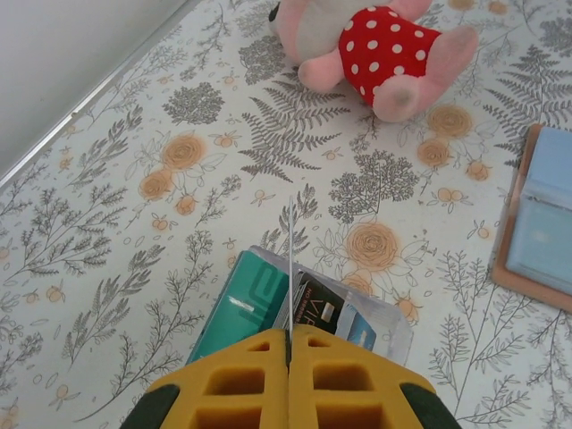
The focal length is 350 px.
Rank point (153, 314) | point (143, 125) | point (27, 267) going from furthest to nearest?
1. point (143, 125)
2. point (27, 267)
3. point (153, 314)

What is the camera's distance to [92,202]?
1.048 feet

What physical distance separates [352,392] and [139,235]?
276 mm

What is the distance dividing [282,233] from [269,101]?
14.5 cm

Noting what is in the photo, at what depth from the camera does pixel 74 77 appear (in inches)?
16.10

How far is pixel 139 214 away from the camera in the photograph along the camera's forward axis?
31.0 cm

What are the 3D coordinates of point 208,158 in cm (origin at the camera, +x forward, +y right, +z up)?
(33.0, -6.9, 5.3)

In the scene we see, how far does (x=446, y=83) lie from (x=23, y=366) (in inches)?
15.80

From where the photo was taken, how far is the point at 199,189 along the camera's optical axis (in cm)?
31.6

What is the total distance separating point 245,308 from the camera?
0.683 ft

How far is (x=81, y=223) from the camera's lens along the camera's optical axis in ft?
1.02

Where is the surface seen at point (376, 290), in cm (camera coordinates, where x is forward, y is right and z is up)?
(26.5, 7.1, -5.7)

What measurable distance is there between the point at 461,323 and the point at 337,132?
0.626ft

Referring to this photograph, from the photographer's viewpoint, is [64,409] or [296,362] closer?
[296,362]

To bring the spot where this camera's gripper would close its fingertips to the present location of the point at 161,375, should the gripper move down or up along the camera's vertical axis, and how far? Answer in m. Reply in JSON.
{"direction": "down", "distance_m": 0.081}

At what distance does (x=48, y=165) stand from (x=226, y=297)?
257 millimetres

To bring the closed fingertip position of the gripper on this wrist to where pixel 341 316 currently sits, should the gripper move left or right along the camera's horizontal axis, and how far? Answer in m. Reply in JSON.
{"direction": "right", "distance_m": 0.033}

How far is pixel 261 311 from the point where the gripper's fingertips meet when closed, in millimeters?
120

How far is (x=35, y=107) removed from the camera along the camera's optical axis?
38.6 cm

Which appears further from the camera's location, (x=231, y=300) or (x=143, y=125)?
(x=143, y=125)

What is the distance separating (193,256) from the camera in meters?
0.29

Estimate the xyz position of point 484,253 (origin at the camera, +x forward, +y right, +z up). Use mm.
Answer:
(270, 157, -30)

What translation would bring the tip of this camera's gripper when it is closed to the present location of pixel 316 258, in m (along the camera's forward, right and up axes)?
(0.186, 0.026, 0.000)

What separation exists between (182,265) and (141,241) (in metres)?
0.04

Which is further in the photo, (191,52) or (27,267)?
(191,52)

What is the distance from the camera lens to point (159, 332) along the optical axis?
0.27 meters

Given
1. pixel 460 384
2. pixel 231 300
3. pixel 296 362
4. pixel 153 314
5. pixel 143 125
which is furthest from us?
pixel 143 125
